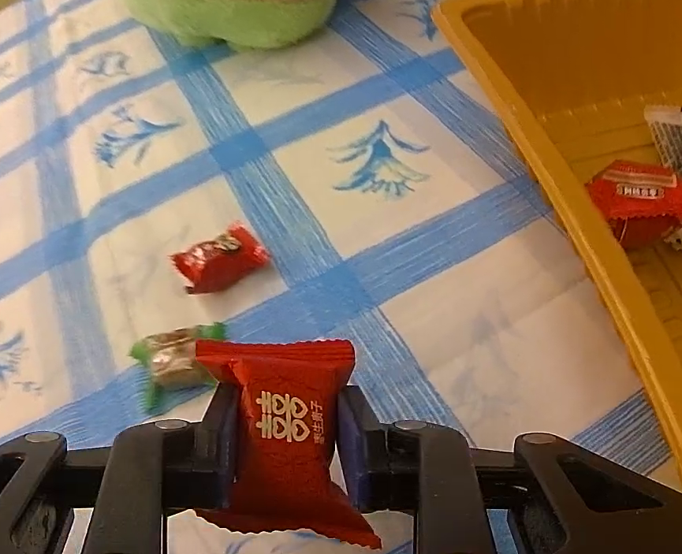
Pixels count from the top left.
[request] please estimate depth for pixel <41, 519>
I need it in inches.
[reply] 2.8 in
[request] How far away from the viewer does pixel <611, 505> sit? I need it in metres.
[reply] 0.076 m
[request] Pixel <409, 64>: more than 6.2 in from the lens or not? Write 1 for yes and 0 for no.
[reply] 1
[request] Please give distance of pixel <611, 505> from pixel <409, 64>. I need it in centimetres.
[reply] 31.1 cm
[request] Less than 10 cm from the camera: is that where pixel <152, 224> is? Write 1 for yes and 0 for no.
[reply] 0
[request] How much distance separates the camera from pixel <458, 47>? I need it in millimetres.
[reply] 233 mm
